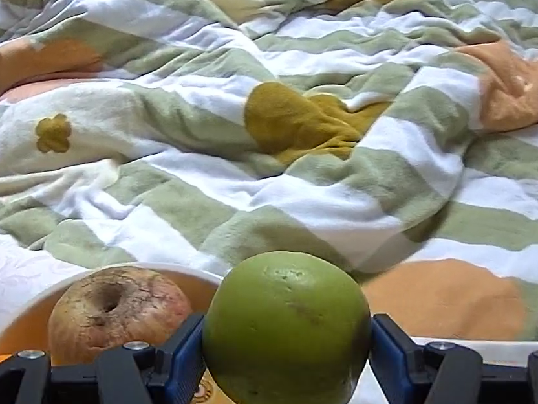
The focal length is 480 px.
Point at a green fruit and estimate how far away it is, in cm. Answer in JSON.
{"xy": [287, 326], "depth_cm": 11.3}
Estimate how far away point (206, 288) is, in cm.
23.9
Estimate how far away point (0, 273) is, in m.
0.299
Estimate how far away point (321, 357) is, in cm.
11.3
